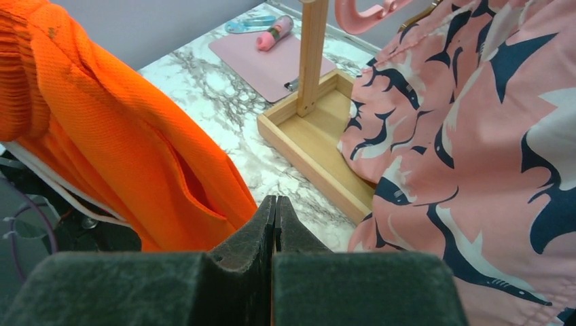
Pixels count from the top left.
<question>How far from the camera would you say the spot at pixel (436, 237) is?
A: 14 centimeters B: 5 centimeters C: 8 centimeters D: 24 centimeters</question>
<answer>D</answer>
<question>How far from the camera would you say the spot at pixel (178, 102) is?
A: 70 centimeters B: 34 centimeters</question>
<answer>A</answer>
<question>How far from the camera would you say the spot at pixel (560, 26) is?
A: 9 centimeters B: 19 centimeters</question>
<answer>B</answer>
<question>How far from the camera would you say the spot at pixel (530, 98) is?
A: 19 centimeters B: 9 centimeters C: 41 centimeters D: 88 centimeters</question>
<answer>A</answer>
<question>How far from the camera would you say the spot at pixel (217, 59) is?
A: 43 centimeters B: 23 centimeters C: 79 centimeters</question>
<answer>C</answer>
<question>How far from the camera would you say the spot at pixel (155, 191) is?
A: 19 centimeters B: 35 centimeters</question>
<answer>A</answer>
